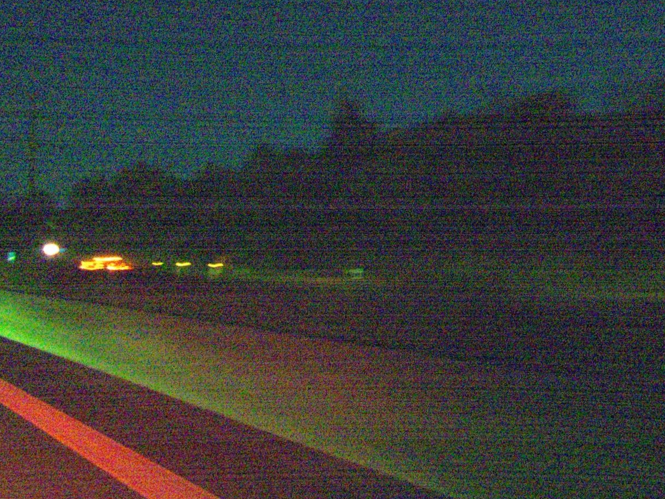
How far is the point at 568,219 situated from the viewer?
27.8m

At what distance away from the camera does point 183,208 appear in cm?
6762

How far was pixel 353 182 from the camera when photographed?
4112cm

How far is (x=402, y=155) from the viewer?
34197 millimetres

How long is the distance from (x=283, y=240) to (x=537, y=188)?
62.6ft

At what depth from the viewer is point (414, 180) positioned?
3377 cm

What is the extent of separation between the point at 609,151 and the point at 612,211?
123 inches

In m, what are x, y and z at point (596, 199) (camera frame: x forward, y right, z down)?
(27.71, 14.11, -2.59)

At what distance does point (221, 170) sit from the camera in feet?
247

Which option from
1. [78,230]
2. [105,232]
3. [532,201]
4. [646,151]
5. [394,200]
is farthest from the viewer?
[78,230]

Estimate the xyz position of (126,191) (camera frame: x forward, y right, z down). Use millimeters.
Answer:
(71762, -25758, -7162)

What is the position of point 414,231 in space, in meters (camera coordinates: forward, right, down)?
(35.56, 5.42, -1.14)

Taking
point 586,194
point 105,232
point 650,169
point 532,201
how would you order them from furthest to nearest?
point 105,232, point 532,201, point 586,194, point 650,169

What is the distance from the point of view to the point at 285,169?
175ft

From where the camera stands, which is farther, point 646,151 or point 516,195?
point 516,195

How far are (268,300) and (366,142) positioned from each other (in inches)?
1564

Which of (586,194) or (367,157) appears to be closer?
(586,194)

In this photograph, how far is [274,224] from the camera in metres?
46.5

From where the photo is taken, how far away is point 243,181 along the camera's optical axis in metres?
56.8

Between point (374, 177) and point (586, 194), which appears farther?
point (374, 177)

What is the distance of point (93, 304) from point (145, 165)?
233ft

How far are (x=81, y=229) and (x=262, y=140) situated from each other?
3582 centimetres

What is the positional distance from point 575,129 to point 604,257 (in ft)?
24.5
